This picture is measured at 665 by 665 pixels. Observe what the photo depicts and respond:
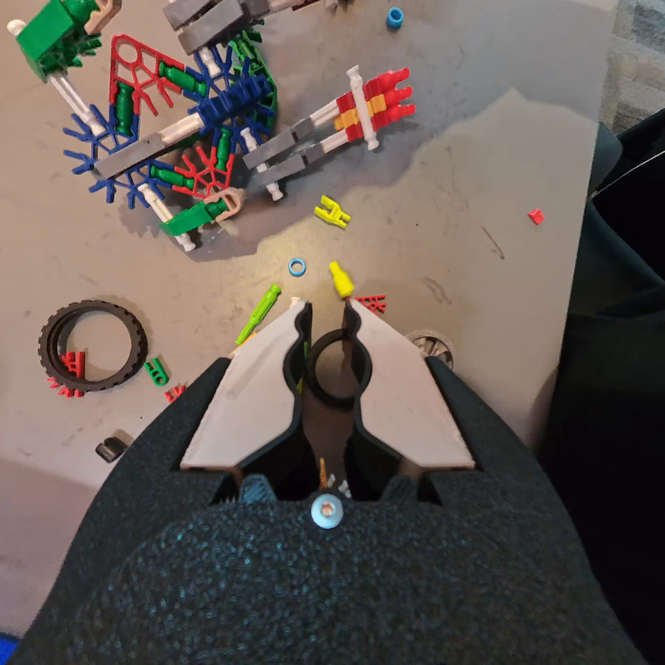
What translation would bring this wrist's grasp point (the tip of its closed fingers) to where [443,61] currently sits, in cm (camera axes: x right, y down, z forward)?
(6.7, -14.9, 1.8)

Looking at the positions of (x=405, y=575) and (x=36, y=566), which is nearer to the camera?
(x=405, y=575)

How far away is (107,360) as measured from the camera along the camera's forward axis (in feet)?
0.471

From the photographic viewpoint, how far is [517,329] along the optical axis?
171 mm

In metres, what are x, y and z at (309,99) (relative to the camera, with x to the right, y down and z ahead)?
(-0.013, -0.133, 0.159)

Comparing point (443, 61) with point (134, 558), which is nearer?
point (134, 558)

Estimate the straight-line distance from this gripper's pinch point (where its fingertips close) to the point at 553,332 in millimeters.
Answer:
140

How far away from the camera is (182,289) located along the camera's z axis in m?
0.149

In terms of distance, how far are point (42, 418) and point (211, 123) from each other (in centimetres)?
16.4

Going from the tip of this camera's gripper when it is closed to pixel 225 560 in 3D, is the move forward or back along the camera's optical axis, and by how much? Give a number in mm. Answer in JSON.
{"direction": "back", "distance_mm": 107}

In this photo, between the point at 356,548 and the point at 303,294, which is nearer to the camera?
the point at 356,548

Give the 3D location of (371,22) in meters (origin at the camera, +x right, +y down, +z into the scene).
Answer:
(0.023, -0.183, 0.164)

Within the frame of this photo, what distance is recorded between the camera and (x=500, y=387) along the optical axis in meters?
0.169

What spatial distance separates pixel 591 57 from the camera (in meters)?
0.182

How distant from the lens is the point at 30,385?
5.47 inches

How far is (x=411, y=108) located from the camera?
0.125m

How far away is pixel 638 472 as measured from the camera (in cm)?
12.8

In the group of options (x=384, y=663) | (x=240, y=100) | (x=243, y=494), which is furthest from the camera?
(x=240, y=100)

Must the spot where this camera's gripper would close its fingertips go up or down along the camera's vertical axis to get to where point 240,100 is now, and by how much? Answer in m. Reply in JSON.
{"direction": "up", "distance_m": 0.083}

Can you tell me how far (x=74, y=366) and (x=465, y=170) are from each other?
0.242 m

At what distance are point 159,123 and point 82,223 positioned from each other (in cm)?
6.7

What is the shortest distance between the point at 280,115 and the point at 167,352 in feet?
0.477

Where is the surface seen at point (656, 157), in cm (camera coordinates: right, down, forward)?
(60.9, -32.8, 52.4)

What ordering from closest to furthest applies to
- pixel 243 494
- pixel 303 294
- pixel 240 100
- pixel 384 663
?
1. pixel 384 663
2. pixel 243 494
3. pixel 240 100
4. pixel 303 294

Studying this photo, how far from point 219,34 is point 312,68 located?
69 mm

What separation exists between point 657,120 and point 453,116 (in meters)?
0.745

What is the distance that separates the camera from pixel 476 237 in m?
0.169
